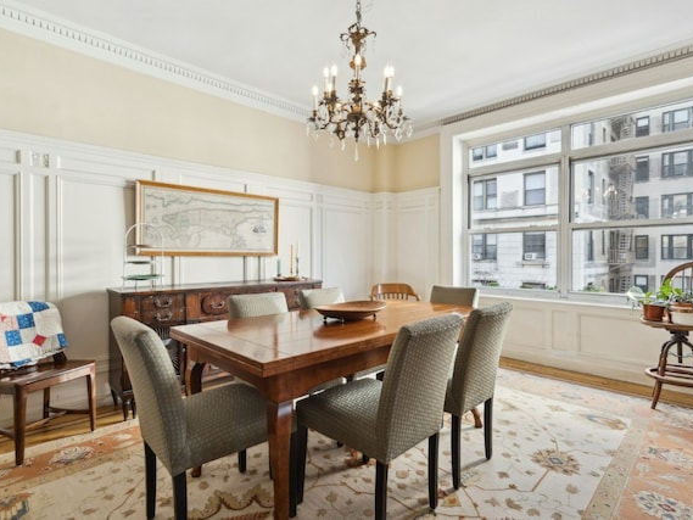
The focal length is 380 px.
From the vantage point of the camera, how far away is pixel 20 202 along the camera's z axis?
2779 millimetres

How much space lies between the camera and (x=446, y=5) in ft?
8.76

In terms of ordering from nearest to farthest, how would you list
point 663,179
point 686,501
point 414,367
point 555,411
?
point 414,367 < point 686,501 < point 555,411 < point 663,179

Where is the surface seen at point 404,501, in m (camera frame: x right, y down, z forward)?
(0.29, 1.21, 1.89)

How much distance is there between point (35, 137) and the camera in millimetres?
2840

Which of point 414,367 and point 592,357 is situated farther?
point 592,357

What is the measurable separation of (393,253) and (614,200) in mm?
2662

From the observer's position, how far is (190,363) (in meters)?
2.12

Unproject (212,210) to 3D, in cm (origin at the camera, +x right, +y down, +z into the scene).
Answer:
(-134, -50, 377)

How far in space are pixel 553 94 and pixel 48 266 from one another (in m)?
4.95

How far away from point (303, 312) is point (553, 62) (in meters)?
3.25

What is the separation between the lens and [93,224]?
3115mm

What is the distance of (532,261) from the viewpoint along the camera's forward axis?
448 cm

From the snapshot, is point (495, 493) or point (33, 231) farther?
point (33, 231)

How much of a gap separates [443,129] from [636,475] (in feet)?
13.2

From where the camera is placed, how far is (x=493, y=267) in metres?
4.82

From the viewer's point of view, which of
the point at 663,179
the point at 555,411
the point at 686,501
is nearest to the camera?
the point at 686,501

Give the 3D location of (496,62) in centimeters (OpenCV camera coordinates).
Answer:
(139, -183, 350)

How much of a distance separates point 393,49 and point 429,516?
11.0 ft

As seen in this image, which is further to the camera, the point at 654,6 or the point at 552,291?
the point at 552,291

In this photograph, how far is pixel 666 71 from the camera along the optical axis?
333 cm

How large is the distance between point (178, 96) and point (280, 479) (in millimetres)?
3456

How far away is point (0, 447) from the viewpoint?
244cm
